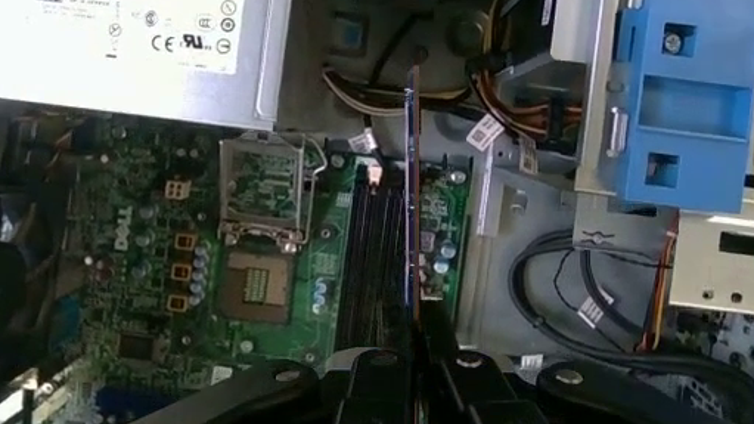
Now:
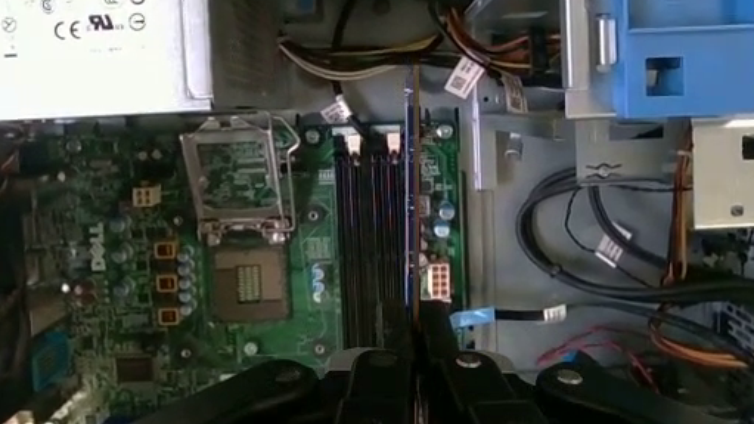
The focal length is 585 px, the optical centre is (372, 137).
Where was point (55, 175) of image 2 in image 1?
[99, 156]
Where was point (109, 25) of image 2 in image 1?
[199, 45]
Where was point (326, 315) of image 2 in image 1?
[321, 327]
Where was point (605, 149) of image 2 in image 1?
[602, 219]
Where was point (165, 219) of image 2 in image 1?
[190, 213]
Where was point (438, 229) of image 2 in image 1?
[438, 265]
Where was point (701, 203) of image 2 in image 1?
[677, 282]
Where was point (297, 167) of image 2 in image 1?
[320, 187]
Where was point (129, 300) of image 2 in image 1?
[143, 282]
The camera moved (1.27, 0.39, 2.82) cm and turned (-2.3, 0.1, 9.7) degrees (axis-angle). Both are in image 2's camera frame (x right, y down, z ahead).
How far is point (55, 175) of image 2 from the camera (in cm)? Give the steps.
In image 1: (99, 156)
Lens distortion: small
With the camera's turn undone = (99, 156) rotated by (2.3, -0.1, -9.7) degrees = (103, 178)
Disparity in x = 103 - 55 = 48 px
Pixels from centre = 103 - 372 = -269 px
Depth = (focal length * move right - pixels from centre * move ahead) / disparity = (585 * 1.27 - (-269) * 2.82) / 48 = (742.95 - (-758.58)) / 48 = 1501.53 / 48 = 31.3 cm
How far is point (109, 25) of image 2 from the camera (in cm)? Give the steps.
In image 1: (199, 45)
Lens distortion: small
With the camera's turn undone = (199, 45) rotated by (2.3, -0.1, -9.7) degrees = (182, 52)
Disparity in x = 182 - 109 = 73 px
Pixels from centre = 182 - 372 = -190 px
Depth = (focal length * move right - pixels from centre * move ahead) / disparity = (585 * 1.27 - (-190) * 2.82) / 73 = (742.95 - (-535.8)) / 73 = 1278.75 / 73 = 17.5 cm
